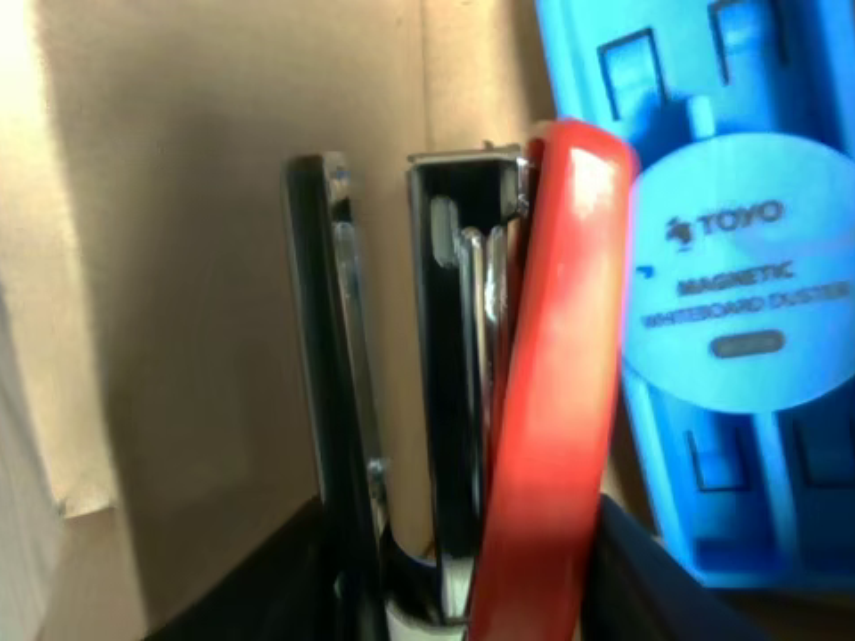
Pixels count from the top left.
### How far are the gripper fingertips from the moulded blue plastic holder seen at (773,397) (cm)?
6.5 cm.

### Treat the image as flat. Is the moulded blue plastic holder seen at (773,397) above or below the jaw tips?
Above.

